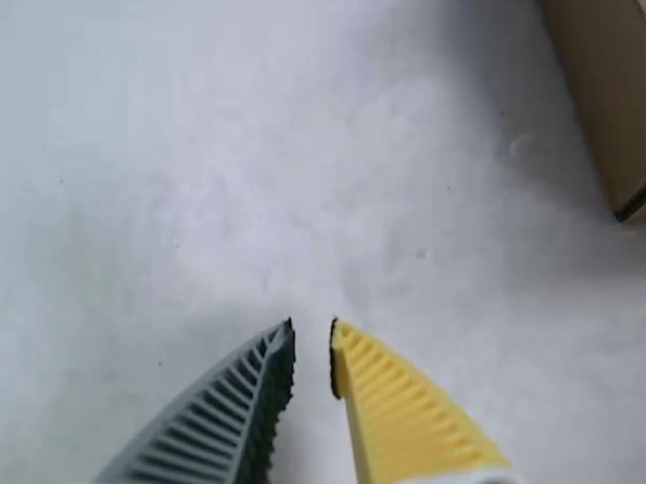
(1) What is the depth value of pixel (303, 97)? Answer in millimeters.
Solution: Close to 192 mm.
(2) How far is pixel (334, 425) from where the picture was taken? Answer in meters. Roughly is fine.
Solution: It's 0.15 m away.
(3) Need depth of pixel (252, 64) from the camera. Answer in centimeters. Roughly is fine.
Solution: Approximately 20 cm.
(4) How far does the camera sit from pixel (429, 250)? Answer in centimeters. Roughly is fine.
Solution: That's 16 cm.
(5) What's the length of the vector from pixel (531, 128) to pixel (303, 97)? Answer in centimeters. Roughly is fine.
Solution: About 9 cm.
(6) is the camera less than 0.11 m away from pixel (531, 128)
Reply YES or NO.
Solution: NO
